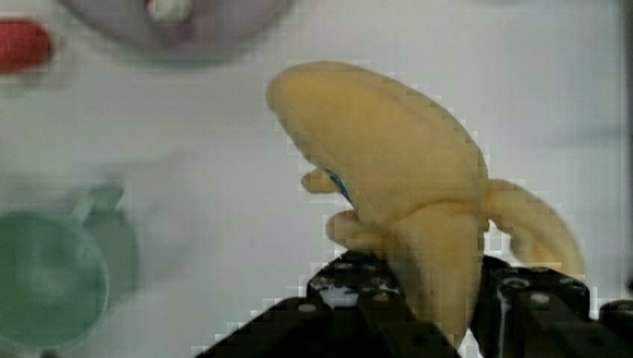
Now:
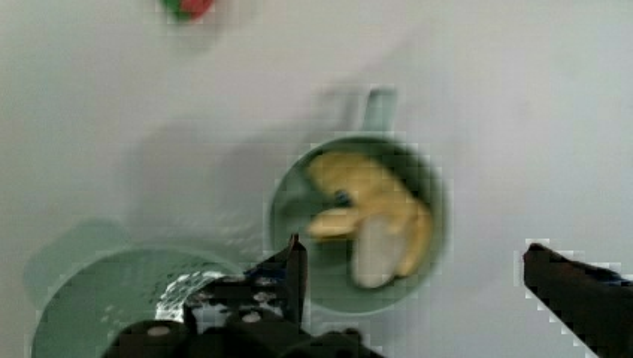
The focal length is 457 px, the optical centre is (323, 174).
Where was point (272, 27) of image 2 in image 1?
out of view
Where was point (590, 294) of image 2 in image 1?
on the gripper
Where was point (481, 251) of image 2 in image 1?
out of view
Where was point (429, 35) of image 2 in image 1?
out of view
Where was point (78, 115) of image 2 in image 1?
out of view
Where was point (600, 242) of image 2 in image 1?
out of view
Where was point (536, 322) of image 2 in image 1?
out of view
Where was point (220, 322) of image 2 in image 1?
on the gripper
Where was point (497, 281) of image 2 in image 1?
out of view
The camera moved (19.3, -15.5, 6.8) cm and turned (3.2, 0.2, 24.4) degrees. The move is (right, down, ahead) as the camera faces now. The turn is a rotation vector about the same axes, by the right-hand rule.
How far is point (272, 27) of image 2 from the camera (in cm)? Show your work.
Match in image 1: out of view, so can't triangulate
Depth ≈ 38.7 cm
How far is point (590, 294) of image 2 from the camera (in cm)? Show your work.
Match in image 1: it moves with the camera, so can't triangulate
Depth ≈ 12.8 cm
